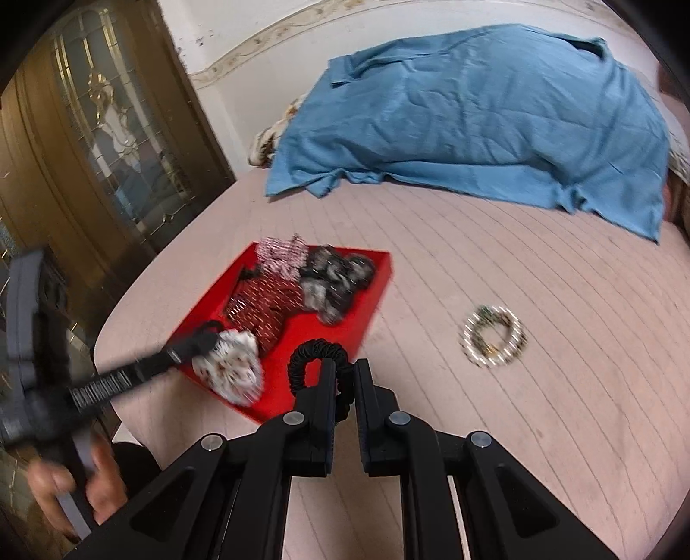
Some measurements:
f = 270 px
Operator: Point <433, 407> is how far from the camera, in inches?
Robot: 8.2 inches
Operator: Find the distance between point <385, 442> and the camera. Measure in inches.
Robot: 2.8 inches
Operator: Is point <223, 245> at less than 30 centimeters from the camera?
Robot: no
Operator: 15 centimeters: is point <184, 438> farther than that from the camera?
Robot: yes
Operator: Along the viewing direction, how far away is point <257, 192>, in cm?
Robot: 67.3 centimeters
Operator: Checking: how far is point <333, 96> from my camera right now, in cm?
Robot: 60.3 centimeters
